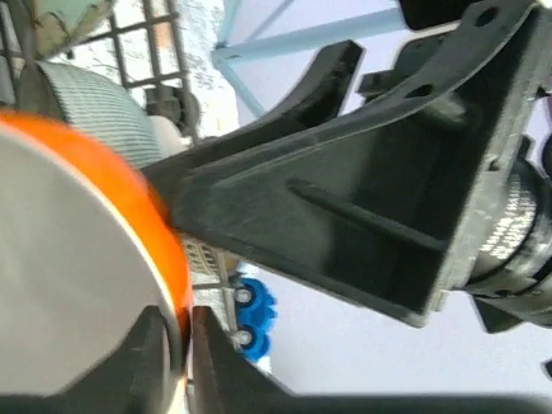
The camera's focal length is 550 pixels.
### Out of point x=277, y=202 and point x=206, y=133, which is closer in?
a. point x=277, y=202
b. point x=206, y=133
a

### How distant is point x=277, y=202 from point x=22, y=385?
a. 0.11 m
b. 0.07 m
c. 0.05 m
a

### Let me know the depth of point x=22, y=385.
a. 0.30 m
b. 0.17 m
c. 0.54 m
d. 0.09 m
b

### Quick one: point x=508, y=116 or point x=279, y=120, which is farther out from the camera?
a. point x=508, y=116
b. point x=279, y=120
b

### Between point x=103, y=238 and point x=508, y=116, how far is it?
a. 0.12 m
b. 0.42 m
c. 0.79 m
d. 0.23 m
a

### Less than 0.35 m from the camera: is that where point x=103, y=238 is?
a. No
b. Yes
b

